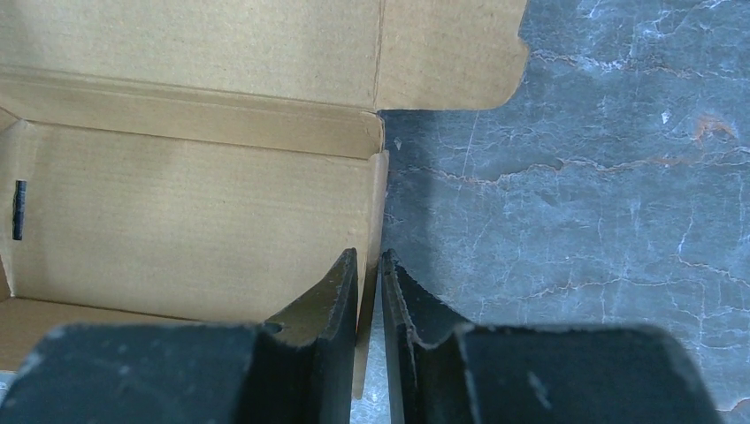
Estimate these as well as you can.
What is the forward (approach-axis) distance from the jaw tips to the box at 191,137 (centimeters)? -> about 5.9cm
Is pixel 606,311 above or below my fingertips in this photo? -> below
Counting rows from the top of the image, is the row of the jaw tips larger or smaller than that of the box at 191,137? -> larger
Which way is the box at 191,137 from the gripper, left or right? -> left
